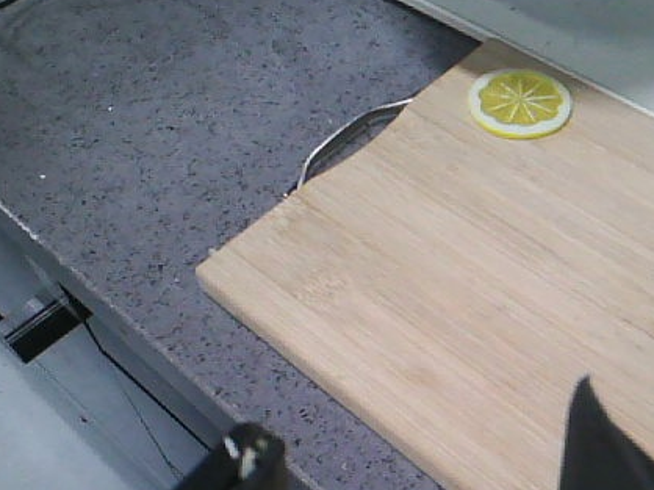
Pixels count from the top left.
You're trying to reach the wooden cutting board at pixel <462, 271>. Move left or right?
Right.
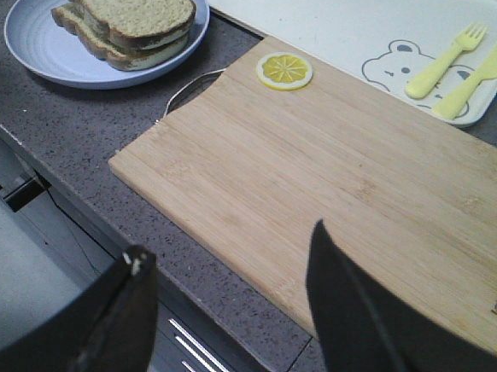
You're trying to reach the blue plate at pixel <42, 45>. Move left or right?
Left.
